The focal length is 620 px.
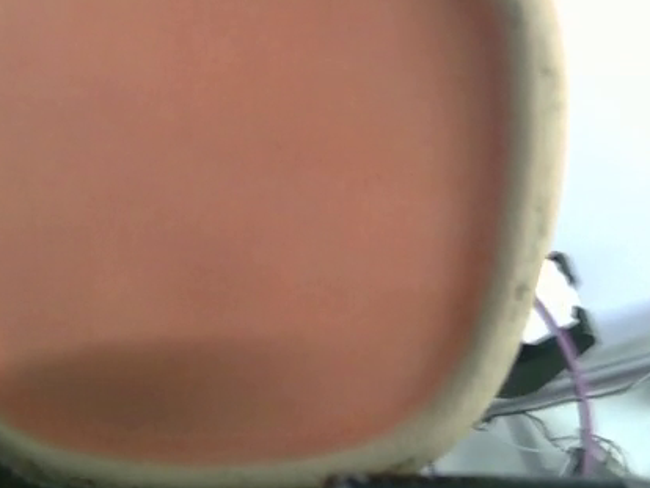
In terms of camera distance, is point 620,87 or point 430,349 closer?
point 430,349

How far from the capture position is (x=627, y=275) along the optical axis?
93.6 cm

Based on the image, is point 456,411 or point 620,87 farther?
point 620,87

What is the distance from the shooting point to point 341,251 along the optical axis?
0.199ft

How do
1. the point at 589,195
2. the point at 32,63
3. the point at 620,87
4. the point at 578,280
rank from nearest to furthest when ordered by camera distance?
the point at 32,63, the point at 620,87, the point at 589,195, the point at 578,280

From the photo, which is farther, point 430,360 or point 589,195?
point 589,195

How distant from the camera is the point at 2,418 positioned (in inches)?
2.29

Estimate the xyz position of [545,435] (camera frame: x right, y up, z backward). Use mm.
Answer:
(346, -303, -984)

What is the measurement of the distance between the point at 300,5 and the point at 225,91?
11 millimetres

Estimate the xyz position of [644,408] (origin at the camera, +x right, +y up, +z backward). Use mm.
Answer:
(513, -267, -1021)

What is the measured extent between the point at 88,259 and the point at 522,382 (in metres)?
0.573

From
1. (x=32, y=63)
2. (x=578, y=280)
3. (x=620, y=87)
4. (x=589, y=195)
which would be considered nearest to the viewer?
(x=32, y=63)

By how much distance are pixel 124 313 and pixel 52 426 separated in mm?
14

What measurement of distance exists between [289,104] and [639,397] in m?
1.097

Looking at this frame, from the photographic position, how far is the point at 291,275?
0.198ft

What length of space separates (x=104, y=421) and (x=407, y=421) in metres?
0.031

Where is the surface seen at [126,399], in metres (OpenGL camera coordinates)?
(-0.020, -0.016, -0.060)

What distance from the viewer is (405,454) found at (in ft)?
0.204

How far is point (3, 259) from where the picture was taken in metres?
0.058

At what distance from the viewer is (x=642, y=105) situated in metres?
0.814

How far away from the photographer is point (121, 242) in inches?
2.31

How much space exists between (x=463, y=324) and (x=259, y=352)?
21 mm

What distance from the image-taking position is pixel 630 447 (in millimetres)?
1084
